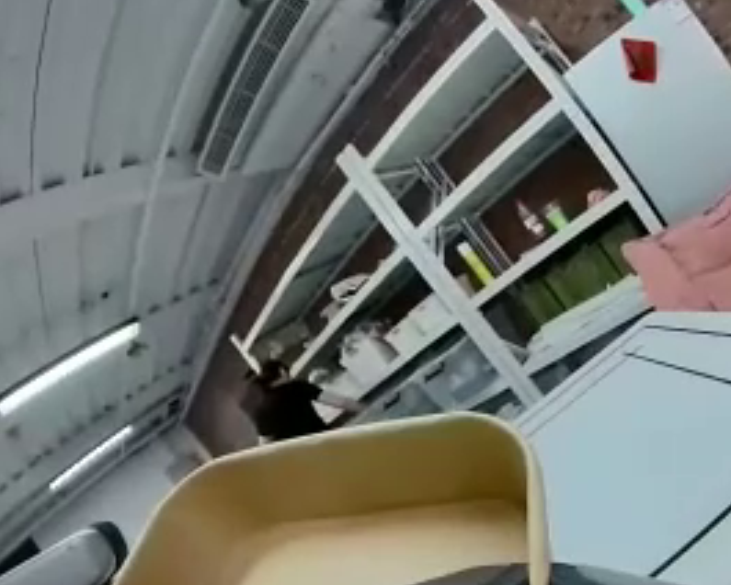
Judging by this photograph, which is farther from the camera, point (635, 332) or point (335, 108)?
point (335, 108)

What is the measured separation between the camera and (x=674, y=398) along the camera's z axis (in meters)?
0.39

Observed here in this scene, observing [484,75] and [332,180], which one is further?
[332,180]

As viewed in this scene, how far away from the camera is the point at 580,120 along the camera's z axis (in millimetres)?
1404

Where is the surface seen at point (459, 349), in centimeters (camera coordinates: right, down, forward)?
(46.6, 28.8, 211.0)

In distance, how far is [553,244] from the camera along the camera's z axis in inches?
65.34

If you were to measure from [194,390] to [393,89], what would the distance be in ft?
16.82

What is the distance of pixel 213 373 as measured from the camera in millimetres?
5761

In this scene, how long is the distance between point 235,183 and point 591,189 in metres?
2.73

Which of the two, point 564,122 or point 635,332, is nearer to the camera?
point 635,332

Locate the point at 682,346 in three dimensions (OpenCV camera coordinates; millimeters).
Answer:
(452, 70, 481)

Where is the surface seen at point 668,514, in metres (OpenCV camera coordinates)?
(0.237, 0.186, 0.249)

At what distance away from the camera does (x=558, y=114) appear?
4.851 ft

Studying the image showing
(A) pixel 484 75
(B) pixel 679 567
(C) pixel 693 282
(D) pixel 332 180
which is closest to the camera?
(B) pixel 679 567

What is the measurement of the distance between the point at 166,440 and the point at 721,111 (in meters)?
7.71

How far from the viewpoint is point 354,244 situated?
10.572ft

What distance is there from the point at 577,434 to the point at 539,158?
6.524 ft

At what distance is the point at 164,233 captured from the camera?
3.48 meters

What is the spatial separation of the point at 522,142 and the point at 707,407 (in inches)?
58.10

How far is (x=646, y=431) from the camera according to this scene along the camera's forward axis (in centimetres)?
38.1

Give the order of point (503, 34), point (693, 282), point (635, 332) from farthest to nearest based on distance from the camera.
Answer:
1. point (503, 34)
2. point (693, 282)
3. point (635, 332)

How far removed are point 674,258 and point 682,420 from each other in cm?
102.1

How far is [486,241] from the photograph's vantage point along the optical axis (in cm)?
248.9
